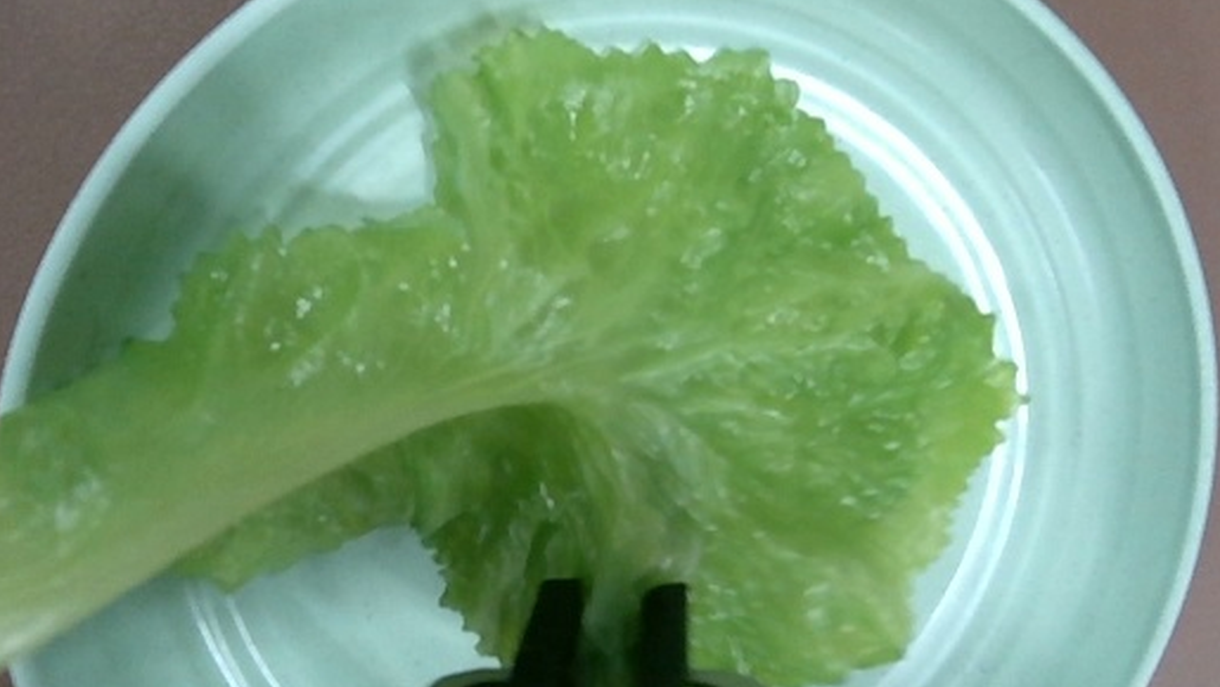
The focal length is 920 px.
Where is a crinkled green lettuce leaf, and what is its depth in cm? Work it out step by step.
Position in the image: (652, 354)
Endpoints: (104, 365), (1013, 405)
Size in pixels = sqrt((1013 - 104)^2 + (405 - 365)^2) = 910 px
Physical size ≈ 13.6 cm
Depth = focal length * physical size / size in pixels = 920 * 13.6 / 910 = 13.7 cm
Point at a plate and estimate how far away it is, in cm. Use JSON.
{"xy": [989, 133], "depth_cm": 15.7}
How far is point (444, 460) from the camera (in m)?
0.138
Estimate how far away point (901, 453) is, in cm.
14.5
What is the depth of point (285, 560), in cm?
13.8
